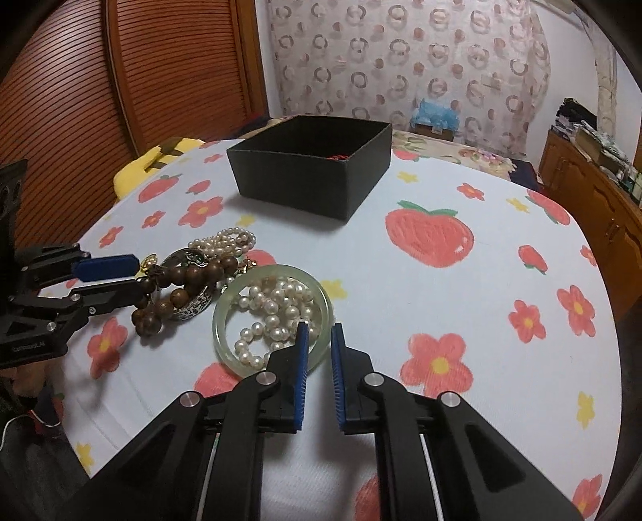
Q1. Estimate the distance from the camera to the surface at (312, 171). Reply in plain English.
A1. The camera sees the surface at (312, 171) at a depth of 18.3 cm.

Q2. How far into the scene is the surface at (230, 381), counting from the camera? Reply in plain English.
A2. The camera is separated from the surface at (230, 381) by 12.4 cm.

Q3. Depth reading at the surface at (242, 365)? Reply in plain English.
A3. Looking through the camera, the surface at (242, 365) is about 12.5 cm away.

